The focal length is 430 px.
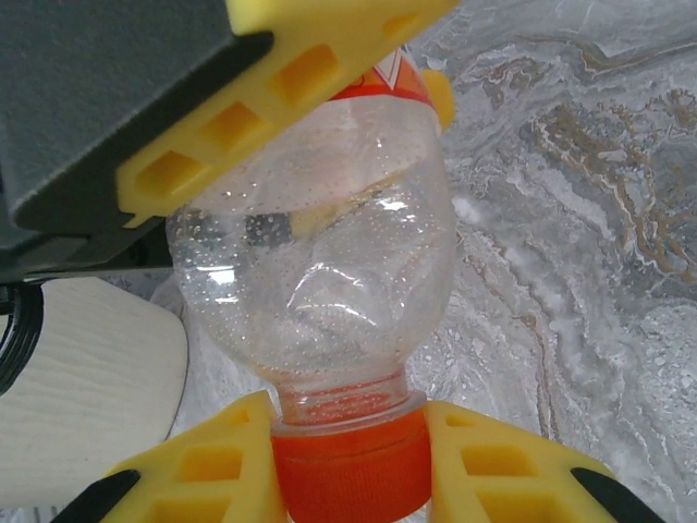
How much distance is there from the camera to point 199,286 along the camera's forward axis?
0.072 metres

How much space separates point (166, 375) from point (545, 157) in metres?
0.402

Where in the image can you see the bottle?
[317,263]

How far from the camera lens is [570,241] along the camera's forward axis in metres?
0.254

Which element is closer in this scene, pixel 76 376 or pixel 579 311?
pixel 579 311

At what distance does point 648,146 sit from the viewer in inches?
9.73

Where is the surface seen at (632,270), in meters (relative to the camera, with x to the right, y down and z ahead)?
(0.151, 0.005, 0.225)

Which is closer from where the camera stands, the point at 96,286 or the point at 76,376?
the point at 76,376

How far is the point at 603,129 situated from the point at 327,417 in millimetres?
283

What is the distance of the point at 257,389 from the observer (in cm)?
37.6

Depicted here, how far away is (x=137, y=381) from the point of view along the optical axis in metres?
0.411

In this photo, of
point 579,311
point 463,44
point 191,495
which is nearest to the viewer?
point 191,495

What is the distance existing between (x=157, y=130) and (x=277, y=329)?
0.034m

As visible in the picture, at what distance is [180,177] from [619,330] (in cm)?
23.1

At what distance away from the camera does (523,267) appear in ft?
0.872

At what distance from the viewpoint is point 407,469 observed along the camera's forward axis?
6.9cm

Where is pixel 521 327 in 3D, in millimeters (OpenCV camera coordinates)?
(101, 39, 251)

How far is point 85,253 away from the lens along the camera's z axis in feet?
0.222
